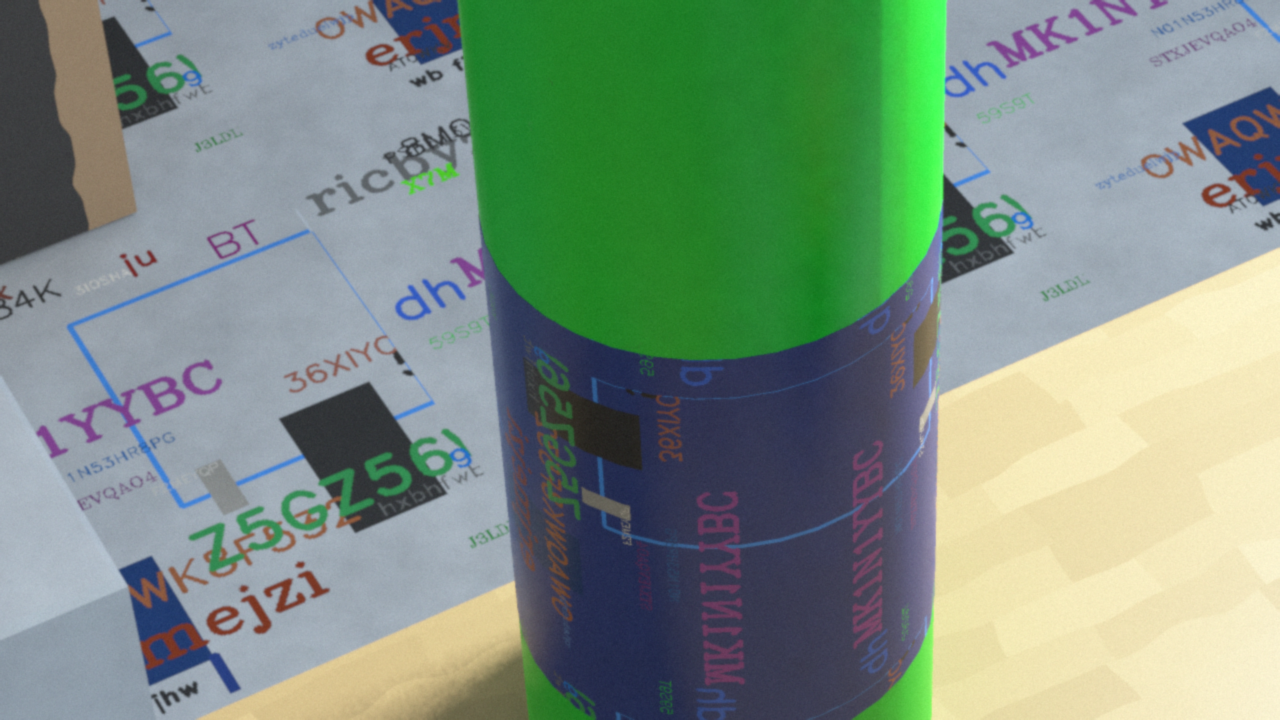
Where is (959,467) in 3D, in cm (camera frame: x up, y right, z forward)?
(-2.5, 7.4, 89.2)

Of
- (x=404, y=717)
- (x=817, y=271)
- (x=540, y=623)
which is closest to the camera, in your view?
(x=817, y=271)

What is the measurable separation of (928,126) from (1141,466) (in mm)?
213

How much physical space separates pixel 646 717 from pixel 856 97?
0.17m

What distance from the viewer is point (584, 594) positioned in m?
0.77

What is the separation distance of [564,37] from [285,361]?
1554mm

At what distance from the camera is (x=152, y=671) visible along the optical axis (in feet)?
6.70

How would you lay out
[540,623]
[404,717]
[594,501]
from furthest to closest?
[404,717] > [540,623] > [594,501]

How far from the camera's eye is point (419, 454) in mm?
2144

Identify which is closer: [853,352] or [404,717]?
[853,352]

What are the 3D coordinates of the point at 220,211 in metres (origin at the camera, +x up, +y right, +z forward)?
(0.088, -0.248, 2.286)

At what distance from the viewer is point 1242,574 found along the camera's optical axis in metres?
0.87

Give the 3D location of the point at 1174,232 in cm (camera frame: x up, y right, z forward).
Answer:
(7.4, 31.0, 224.1)

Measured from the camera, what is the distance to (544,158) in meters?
0.68

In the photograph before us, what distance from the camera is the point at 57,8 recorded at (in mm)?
2155

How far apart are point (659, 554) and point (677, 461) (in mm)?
28

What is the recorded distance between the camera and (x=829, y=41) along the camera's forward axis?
0.66 meters

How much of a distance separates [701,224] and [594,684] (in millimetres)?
140

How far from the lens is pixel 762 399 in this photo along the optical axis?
713mm

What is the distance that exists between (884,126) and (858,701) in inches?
6.09

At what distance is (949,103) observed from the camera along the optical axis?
7.630 feet

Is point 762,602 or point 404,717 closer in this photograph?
point 762,602
